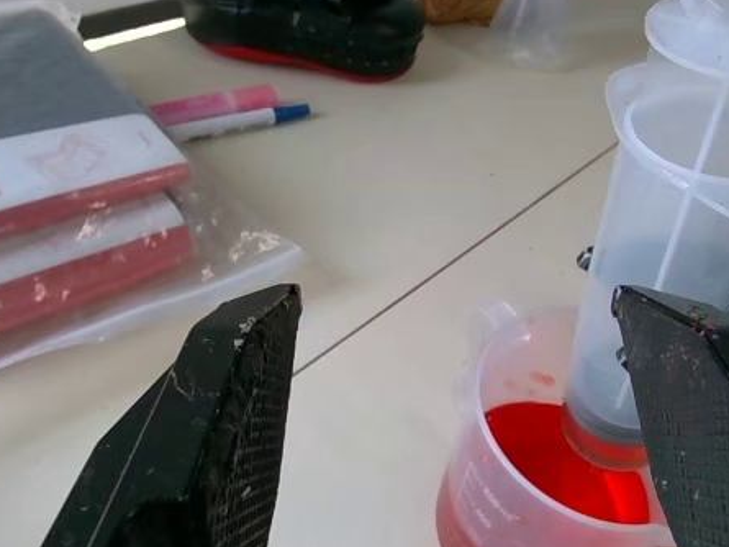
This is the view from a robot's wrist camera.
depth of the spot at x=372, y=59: 56.1 cm
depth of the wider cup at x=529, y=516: 22.3 cm
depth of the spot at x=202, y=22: 57.9 cm
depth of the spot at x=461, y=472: 25.6 cm
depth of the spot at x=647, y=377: 9.1 cm
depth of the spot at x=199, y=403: 6.8 cm
